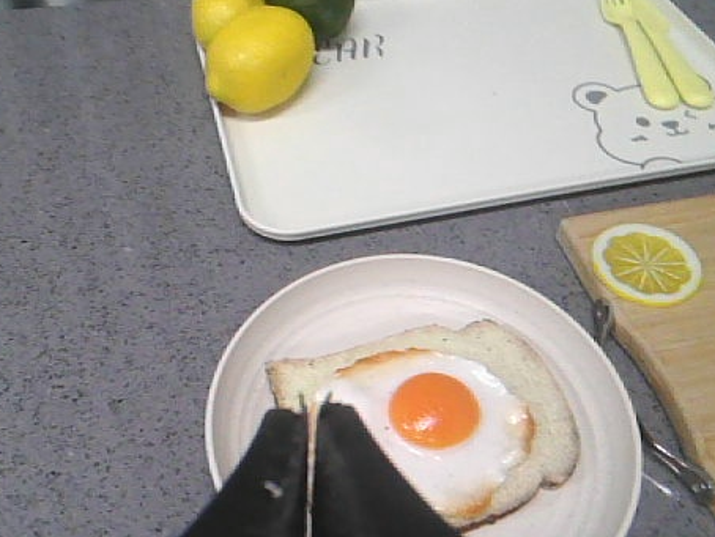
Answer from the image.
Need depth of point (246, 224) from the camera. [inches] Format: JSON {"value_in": 18.2}
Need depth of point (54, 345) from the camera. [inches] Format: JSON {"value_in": 16.0}
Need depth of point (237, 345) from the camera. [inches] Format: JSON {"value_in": 15.0}
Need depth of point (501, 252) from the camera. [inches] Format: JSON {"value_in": 18.3}
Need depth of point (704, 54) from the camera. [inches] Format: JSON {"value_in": 23.5}
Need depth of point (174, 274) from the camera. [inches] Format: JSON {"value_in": 17.4}
